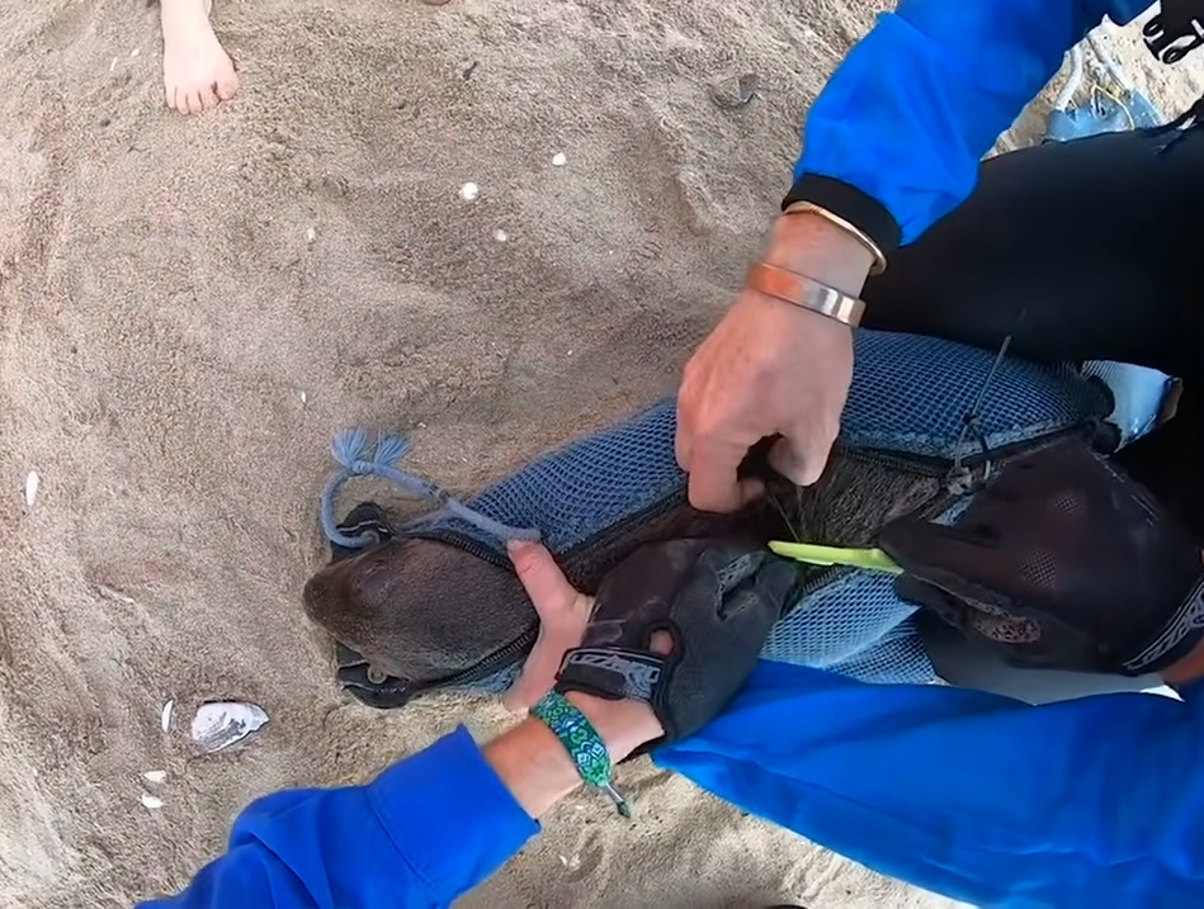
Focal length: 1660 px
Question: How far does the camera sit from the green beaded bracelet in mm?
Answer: 880

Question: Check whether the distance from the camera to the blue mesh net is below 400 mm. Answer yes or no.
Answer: no

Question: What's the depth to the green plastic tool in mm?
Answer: 899

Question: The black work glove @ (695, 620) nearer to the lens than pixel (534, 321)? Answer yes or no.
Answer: yes

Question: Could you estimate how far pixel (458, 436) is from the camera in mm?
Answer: 1195

